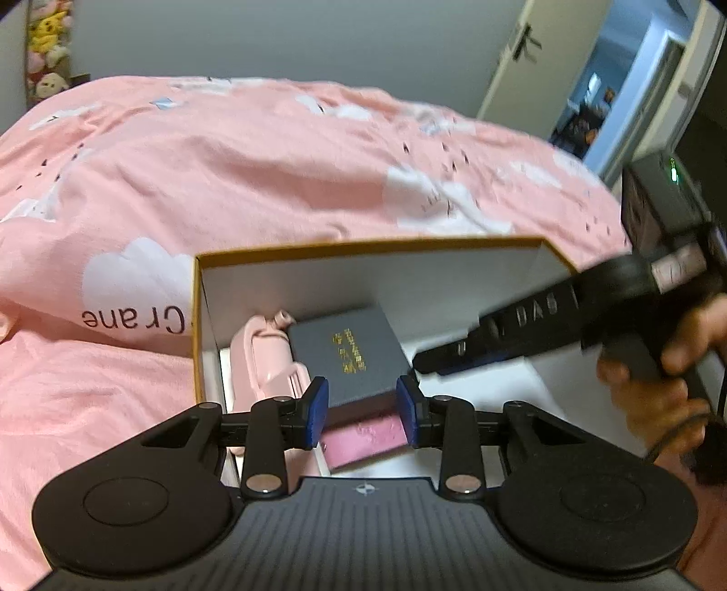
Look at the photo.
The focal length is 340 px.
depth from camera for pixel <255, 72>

approximately 134.9 centimetres

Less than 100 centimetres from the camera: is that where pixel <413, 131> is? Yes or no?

yes

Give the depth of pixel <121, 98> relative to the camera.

approximately 44.4 centimetres

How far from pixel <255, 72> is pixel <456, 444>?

approximately 183.3 centimetres

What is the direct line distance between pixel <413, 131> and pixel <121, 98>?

approximately 60.0 centimetres

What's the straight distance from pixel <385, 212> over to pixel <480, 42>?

approximately 184.4 centimetres

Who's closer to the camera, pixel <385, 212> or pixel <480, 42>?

pixel <385, 212>

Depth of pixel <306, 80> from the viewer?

approximately 145.7 centimetres

